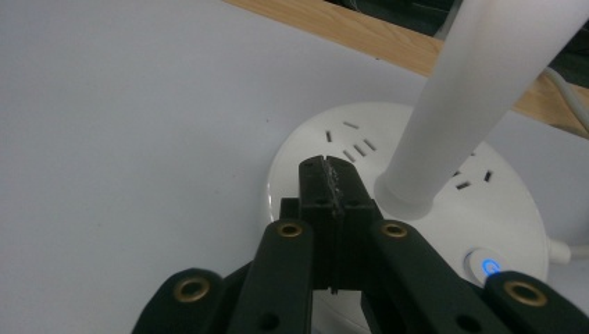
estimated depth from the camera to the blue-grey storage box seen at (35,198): Not in the image.
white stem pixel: (471,89)
